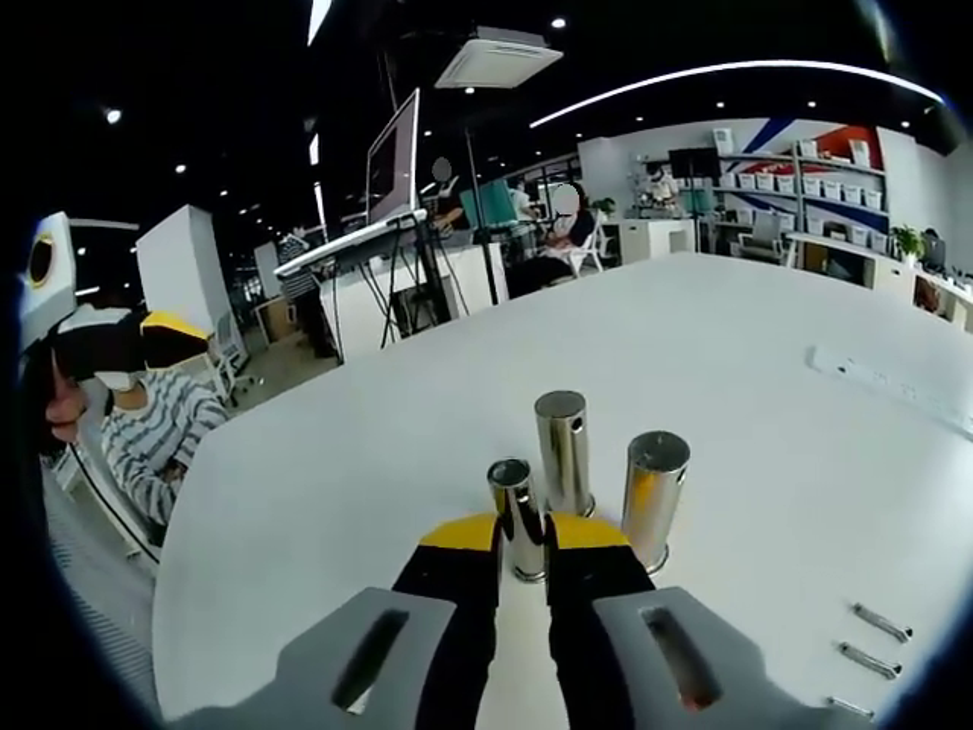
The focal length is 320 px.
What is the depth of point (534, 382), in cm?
26.9
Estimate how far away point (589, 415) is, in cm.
21.3
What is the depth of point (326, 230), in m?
3.990
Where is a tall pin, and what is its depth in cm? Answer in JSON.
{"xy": [563, 447], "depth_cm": 11.7}
